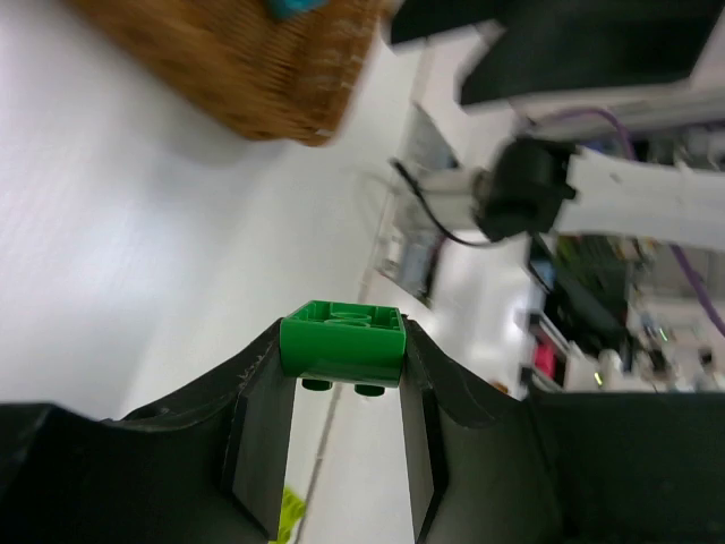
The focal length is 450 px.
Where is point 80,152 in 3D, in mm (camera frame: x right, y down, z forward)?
(-152, -64, 234)

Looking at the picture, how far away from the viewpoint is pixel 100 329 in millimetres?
245

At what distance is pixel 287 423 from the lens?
0.127 metres

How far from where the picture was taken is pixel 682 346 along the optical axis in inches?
92.29

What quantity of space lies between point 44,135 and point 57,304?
8.6cm

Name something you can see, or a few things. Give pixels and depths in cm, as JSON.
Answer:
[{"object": "green lego", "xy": [343, 339], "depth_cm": 11.9}]

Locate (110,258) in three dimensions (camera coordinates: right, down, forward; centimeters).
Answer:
(-14.4, -0.8, 24.8)

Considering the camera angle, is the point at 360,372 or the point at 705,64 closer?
the point at 360,372

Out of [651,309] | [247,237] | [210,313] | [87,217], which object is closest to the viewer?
[87,217]

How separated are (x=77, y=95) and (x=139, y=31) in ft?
0.155

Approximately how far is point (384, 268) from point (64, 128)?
299 millimetres

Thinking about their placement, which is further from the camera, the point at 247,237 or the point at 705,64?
the point at 705,64

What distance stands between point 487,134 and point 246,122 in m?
0.471

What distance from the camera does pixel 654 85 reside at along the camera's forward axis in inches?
5.86

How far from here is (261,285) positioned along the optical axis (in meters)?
0.336

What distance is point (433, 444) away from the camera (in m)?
0.073

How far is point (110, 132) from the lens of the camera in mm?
246

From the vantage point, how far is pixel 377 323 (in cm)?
14.3
